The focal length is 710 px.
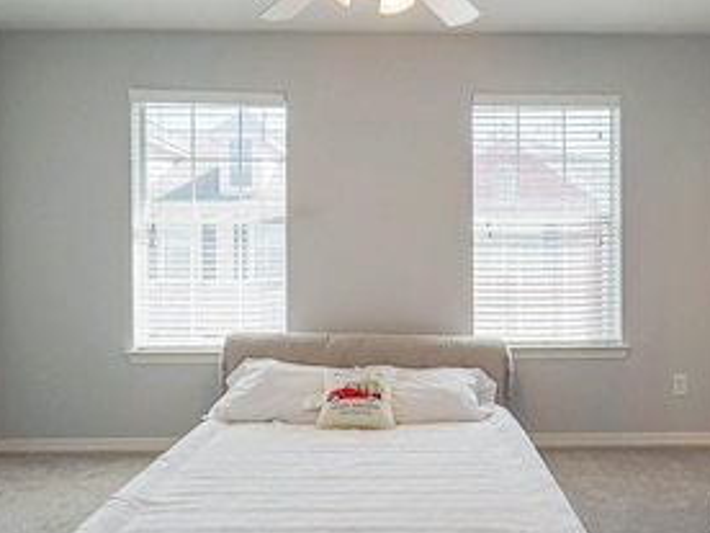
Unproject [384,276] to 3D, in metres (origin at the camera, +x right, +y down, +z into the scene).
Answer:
(0.21, 0.05, 4.39)

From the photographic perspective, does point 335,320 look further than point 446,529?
Yes

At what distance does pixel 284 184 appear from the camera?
443cm

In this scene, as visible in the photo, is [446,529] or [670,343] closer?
[446,529]

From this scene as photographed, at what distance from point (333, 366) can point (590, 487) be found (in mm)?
1527

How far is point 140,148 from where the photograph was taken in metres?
4.50

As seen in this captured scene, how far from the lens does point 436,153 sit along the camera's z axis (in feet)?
14.2

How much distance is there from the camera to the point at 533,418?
4394 millimetres

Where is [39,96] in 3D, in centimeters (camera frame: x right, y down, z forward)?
(-187, -105, 450)

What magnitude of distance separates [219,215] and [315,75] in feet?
3.39

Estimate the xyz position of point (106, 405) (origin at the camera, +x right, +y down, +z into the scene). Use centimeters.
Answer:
(-145, 80, 458)

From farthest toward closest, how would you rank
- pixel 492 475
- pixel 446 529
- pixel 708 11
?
1. pixel 708 11
2. pixel 492 475
3. pixel 446 529

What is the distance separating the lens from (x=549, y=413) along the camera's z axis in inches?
172

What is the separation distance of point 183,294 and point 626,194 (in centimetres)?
280

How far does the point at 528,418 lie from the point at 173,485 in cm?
243

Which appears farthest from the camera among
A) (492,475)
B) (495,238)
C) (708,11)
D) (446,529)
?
(495,238)

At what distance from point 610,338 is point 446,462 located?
195 cm

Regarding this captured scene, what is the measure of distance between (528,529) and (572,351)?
7.59ft

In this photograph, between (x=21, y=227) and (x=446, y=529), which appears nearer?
(x=446, y=529)

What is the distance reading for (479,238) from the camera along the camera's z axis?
4.37 meters

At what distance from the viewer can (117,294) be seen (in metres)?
4.54

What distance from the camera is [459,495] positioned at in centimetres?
249

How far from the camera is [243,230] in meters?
4.49
